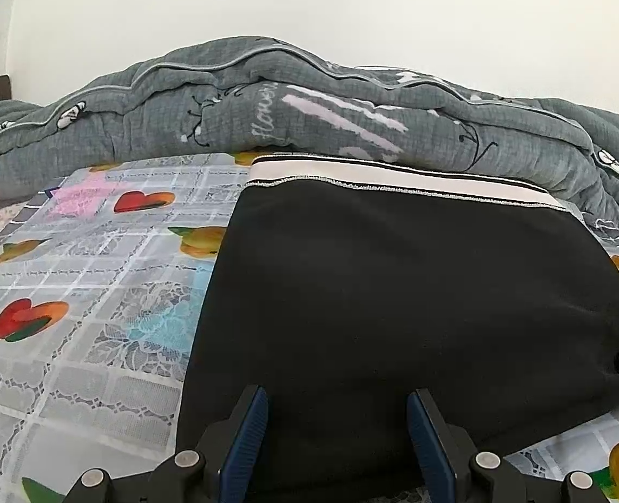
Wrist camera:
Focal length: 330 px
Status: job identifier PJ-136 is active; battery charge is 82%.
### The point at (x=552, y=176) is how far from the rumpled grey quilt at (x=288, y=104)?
Roughly 446 mm.

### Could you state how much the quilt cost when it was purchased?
The photo cannot show its price.

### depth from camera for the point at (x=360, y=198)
About 245 mm from the camera.

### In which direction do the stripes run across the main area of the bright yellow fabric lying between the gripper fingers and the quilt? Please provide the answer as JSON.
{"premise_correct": false, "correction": "The main area of the fabric is plain black, not bright yellow, and it has no stripes."}

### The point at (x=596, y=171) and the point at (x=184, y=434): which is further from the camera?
The point at (x=596, y=171) is the farther one.

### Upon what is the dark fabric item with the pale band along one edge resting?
On the fruit-patterned covering.

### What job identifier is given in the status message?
PJ-136

